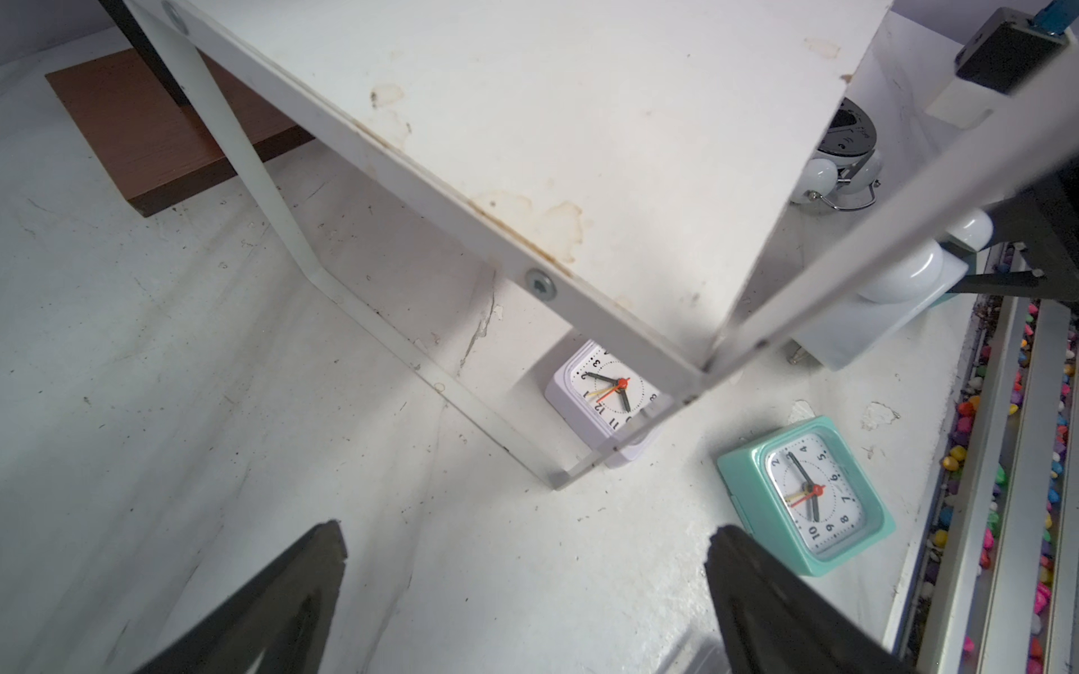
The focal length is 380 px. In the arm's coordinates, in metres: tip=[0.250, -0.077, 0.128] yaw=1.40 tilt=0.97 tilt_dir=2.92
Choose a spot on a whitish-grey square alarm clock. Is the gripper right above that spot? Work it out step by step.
Whitish-grey square alarm clock: at (597, 391)
Where the gripper would land: (515, 549)
Offset right in the image ~ 0.046 m
Offset up in the image ~ 0.076 m
Image right, in the arm's axes = (cos(yaw), sin(yaw)) = (cos(1.40), sin(1.40)) = (0.170, 0.985)
Image up, in the arm's axes = (-sin(yaw), cos(yaw)) = (-0.985, 0.170)
Move = offset right * image right + offset up * image up = 0.046 * (0.170, 0.985) + 0.076 * (-0.985, 0.170) = (-0.067, 0.058) m
New position = tip + move = (0.250, -0.077) + (-0.067, 0.058) = (0.183, -0.019) m
Distance to move = sqrt((-0.067)**2 + 0.058**2) = 0.089 m
Lined up (within 0.02 m)? 0.089 >= 0.02, so no
